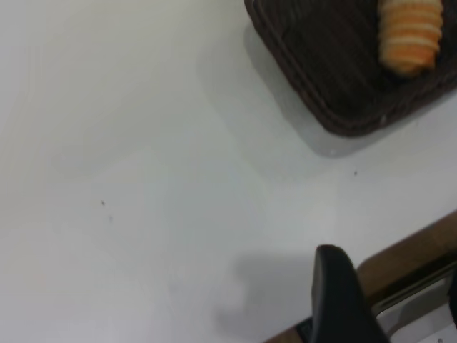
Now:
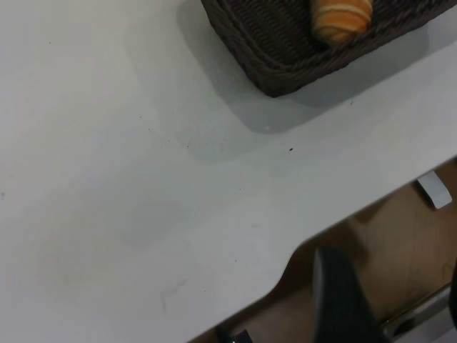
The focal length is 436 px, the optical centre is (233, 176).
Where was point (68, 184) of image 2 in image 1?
[162, 209]
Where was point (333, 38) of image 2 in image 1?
[401, 69]
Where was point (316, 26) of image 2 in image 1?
[384, 57]
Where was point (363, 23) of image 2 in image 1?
[431, 54]
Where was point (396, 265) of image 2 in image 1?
out of view
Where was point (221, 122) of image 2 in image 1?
[290, 148]
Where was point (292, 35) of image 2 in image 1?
[358, 55]
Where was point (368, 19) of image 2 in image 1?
[436, 48]
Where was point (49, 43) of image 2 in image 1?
[132, 75]
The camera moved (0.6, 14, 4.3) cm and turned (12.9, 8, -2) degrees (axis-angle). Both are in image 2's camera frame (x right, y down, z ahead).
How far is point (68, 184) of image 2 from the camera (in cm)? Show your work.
Same point in image 1: (162, 209)
Lens distortion: small
Without the rotation = (162, 209) rotated by (-12.9, -8, 2) degrees = (90, 310)
Shift in y = 310 - 184 = 126 px
Pixels from centre = 310 - 176 = 134 px
Depth = (focal length · move down - pixels from centre · move ahead) / shift = (436 · 14 - 134 · 4.3) / 126 = (6104 - 576.2) / 126 = 5527.8 / 126 = 43.9 cm
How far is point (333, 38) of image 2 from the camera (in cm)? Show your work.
Same point in image 1: (401, 69)
Lens distortion: small
Without the rotation = (401, 69) rotated by (-12.9, -8, 2) degrees = (332, 176)
Shift in y = 176 - 38 = 138 px
Pixels from centre = 176 - 176 = 0 px
Depth = (focal length · move down - pixels from centre · move ahead) / shift = (436 · 14 - 0 · 4.3) / 138 = (6104 - 0) / 138 = 6104 / 138 = 44.2 cm
